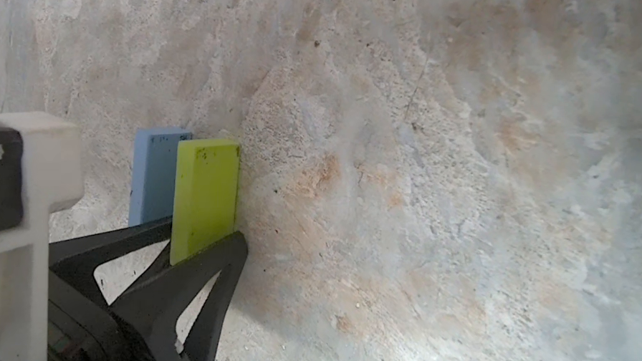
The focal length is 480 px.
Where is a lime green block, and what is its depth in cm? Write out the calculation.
Position in the image: (210, 157)
Edges: (174, 200), (235, 204)
Size in the image = √((235 − 174)² + (204 − 200)²) = 61 px
Real size ≈ 3.1 cm
Distance from the camera = focal length × real size ÷ size in the image = 480 × 3.1 ÷ 61 = 24.4 cm
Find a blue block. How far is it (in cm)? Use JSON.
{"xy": [157, 142], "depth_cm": 26.3}
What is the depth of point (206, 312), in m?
0.226
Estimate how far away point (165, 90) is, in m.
0.299
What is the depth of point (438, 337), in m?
0.180
